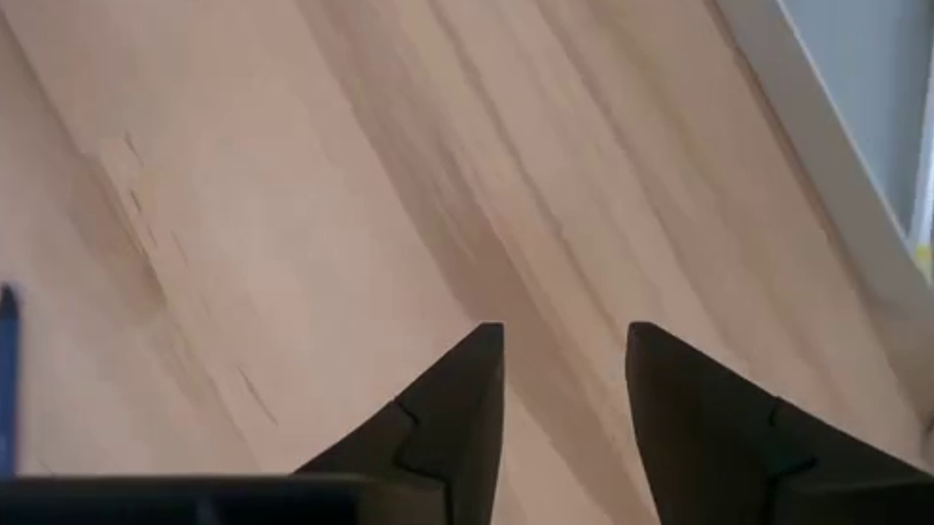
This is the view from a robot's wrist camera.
alignment move for the pencil at <4, 372>? Roughly is fine.
0.23 m left and 0.09 m down

Advance the TCP 0.1 m along its approach direction: would it remain short of the pencil at <4, 372>? (yes/no)
Yes

